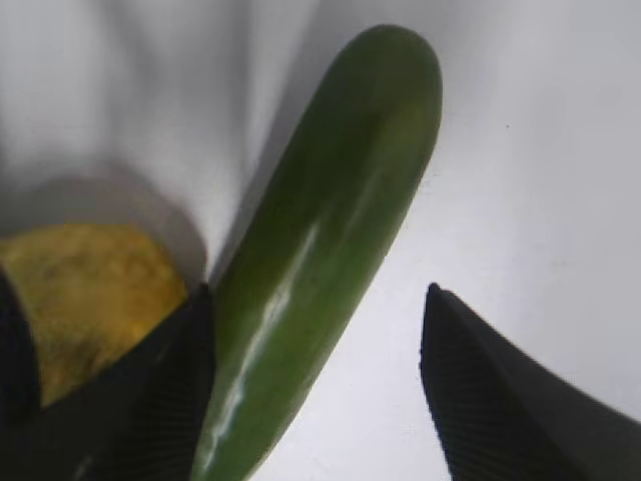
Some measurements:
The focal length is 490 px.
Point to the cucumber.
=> [321, 252]
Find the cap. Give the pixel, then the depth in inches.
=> can't see any cap
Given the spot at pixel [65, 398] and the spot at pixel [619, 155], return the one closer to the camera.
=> spot at pixel [65, 398]
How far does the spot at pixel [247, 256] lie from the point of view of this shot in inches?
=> 6.2
